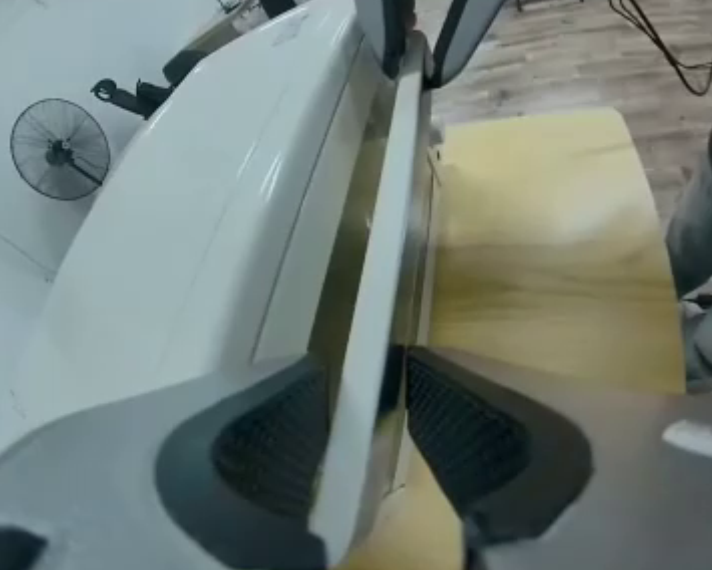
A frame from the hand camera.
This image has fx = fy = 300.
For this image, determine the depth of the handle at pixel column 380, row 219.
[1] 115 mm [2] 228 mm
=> 1
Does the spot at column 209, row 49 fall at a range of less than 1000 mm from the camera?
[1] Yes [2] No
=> 2
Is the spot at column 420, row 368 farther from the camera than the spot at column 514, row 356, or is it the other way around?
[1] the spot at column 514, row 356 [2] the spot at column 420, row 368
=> 1
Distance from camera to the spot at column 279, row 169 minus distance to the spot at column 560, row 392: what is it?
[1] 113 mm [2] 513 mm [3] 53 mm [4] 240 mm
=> 3
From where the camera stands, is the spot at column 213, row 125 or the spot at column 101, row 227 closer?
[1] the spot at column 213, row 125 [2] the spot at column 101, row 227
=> 1
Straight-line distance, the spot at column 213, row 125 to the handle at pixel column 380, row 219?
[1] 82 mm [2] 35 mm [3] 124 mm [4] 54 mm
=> 3
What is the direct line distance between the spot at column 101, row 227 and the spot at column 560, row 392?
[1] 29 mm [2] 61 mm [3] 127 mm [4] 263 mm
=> 4
